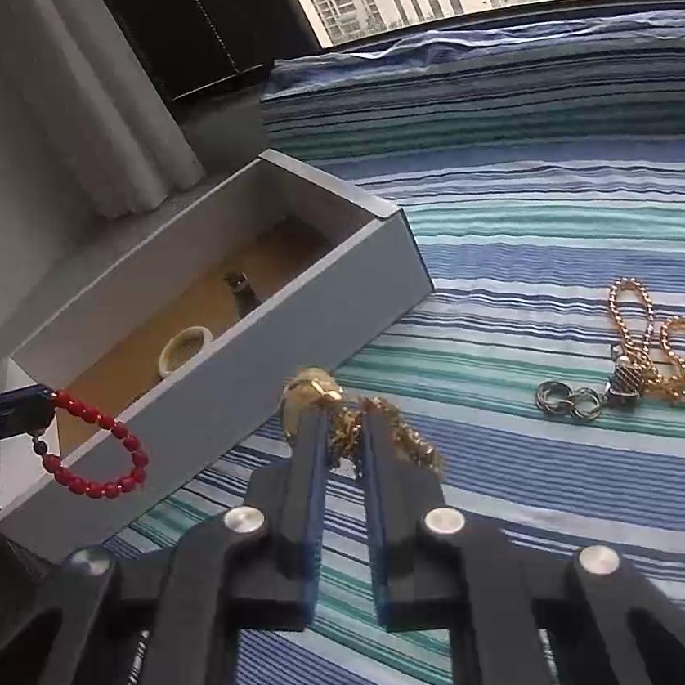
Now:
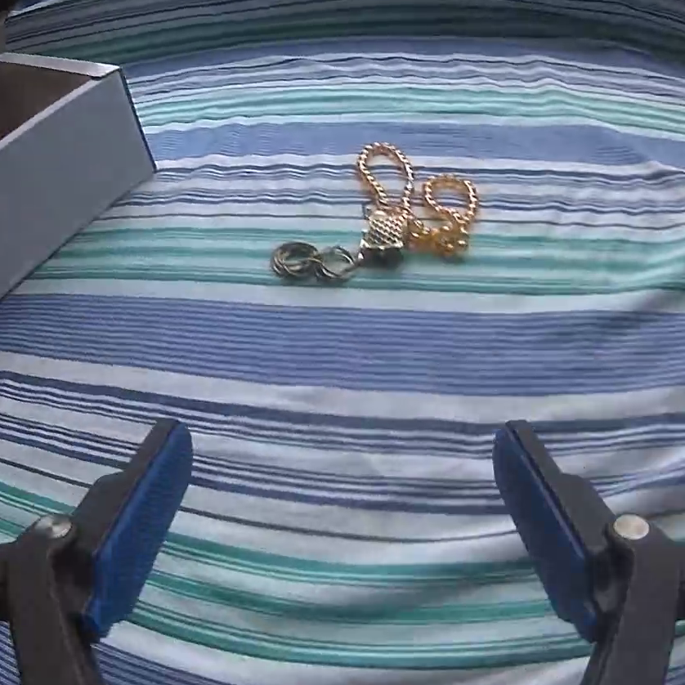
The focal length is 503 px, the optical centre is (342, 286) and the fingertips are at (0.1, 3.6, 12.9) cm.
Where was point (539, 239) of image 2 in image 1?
out of view
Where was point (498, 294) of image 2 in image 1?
out of view
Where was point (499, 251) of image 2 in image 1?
out of view
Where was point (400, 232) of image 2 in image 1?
[638, 381]
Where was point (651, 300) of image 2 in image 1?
out of view
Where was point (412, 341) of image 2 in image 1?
[634, 479]
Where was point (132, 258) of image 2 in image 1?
[414, 378]
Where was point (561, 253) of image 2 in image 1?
out of view
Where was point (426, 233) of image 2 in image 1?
[659, 381]
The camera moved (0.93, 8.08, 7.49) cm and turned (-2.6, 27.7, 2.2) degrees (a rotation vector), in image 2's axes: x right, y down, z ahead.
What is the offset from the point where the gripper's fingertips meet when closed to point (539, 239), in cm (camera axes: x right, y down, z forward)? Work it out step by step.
Same point in image 1: out of view, so can't triangulate
Depth by eye ≈ 31.0 cm
Right of the camera ≈ 12.9 cm
Down from the camera ≈ -3.1 cm
Offset = (right, down, depth) - fingertips = (12.9, -3.1, 31.0) - (0.1, 3.6, 12.9) = (12.8, -6.7, 18.1) cm
Would closing now pinch that exact spot? no
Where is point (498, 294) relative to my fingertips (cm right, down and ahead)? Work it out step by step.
Same point in image 1: out of view, so can't triangulate
Depth by eye ≈ 28.4 cm
Right of the camera ≈ 9.1 cm
Down from the camera ≈ 0.5 cm
Offset = (right, down, depth) - fingertips = (9.1, 0.5, 28.4) - (0.1, 3.6, 12.9) = (9.0, -3.1, 15.5) cm
Would closing now pinch that exact spot? no
